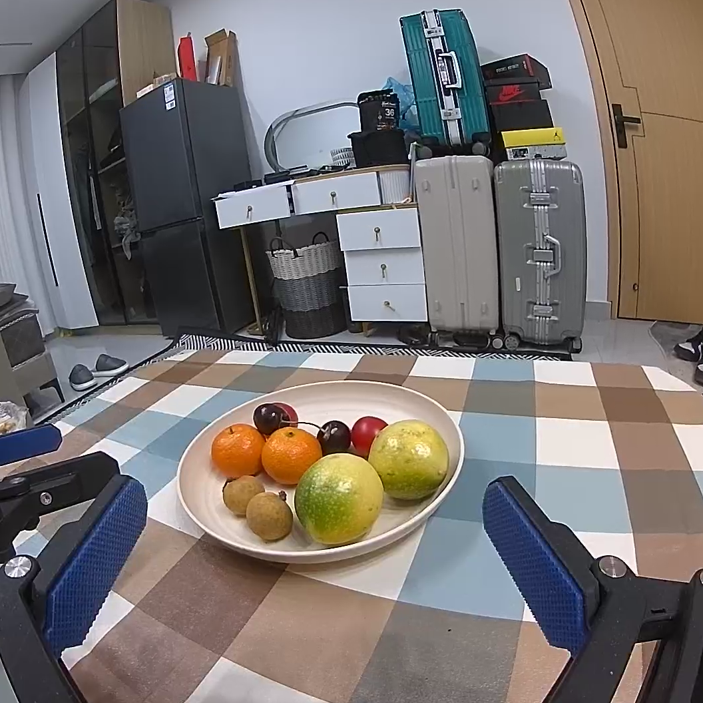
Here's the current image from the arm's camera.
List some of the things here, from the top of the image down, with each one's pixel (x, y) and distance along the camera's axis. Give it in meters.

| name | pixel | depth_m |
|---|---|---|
| teal suitcase | [445, 69] | 1.221 |
| black refrigerator | [185, 146] | 1.810 |
| silver suitcase | [540, 203] | 1.253 |
| silver suitcase | [456, 206] | 1.433 |
| wicker laundry basket | [307, 279] | 1.891 |
| green yellow citrus fruit | [410, 458] | 0.222 |
| white plate | [199, 483] | 0.275 |
| brown longan fruit | [237, 493] | 0.246 |
| green yellow citrus fruit | [339, 498] | 0.201 |
| brown longan fruit | [269, 516] | 0.220 |

